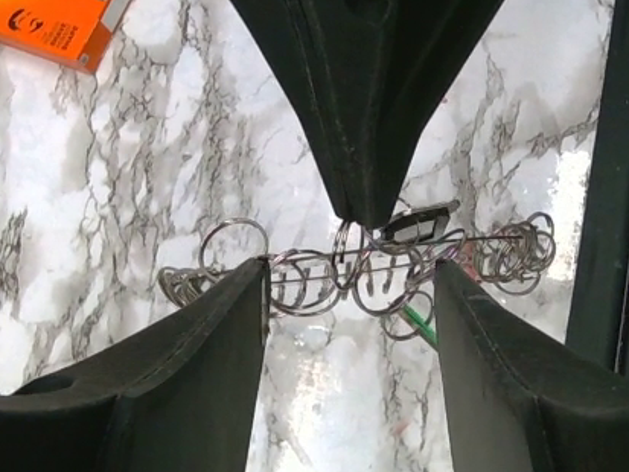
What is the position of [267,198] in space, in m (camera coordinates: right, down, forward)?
(-0.031, -0.026, 0.413)

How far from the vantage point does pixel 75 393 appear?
0.07 m

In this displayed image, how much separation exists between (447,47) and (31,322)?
1.215 feet

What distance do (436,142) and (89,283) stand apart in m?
0.25

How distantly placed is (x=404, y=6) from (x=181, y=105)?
1.082ft

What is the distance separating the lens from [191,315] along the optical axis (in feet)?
0.35

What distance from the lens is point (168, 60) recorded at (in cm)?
44.1

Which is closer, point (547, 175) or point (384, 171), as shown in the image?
point (384, 171)

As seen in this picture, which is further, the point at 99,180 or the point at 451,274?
the point at 99,180

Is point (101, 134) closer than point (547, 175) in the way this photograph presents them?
No

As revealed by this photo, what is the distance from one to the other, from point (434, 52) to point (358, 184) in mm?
37

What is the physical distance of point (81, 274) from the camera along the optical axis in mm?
422

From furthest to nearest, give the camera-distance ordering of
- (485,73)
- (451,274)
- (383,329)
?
(485,73) → (383,329) → (451,274)

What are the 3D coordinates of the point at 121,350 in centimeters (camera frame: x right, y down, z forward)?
(-2.9, 1.7, 9.4)

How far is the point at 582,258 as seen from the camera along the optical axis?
37.7 cm

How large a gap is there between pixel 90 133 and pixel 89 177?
1.30 inches

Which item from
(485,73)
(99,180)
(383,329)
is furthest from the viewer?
(99,180)

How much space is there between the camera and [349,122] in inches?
5.09

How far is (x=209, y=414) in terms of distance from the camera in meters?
0.10

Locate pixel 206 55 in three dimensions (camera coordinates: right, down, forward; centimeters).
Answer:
(-7.8, -13.2, 43.8)

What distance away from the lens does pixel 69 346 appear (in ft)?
1.36

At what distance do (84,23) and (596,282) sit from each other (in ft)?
1.29

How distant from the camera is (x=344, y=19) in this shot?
0.10 metres
